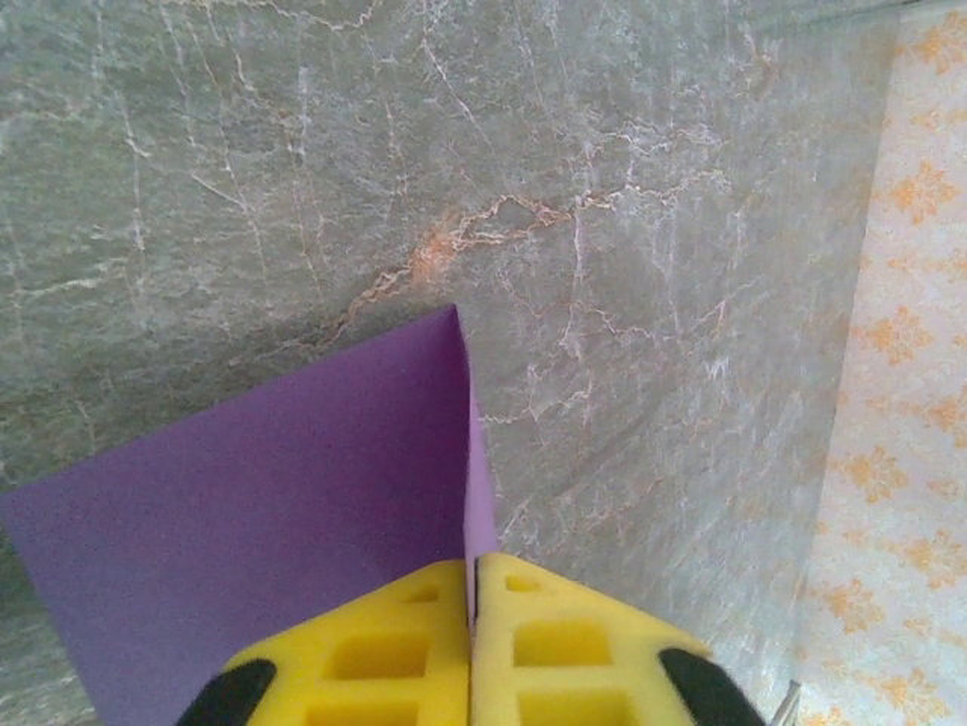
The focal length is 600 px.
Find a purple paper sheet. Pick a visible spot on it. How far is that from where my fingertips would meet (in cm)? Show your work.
Where the fingertips would meet: pixel (483, 584), depth ~ 9.4 cm
Purple paper sheet: pixel (236, 522), depth ~ 10.5 cm
Forward = object depth - fingertip depth = 10.5 - 9.4 = 1.1 cm
Right of the fingertips ~ -4.4 cm
Down from the fingertips ~ -0.7 cm
Distance = sqrt(forward**2 + right**2 + down**2) = sqrt(1.1**2 + (-4.4)**2 + (-0.7)**2) = 4.6 cm
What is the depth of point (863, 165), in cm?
50.2
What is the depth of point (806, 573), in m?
0.58
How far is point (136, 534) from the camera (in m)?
0.09
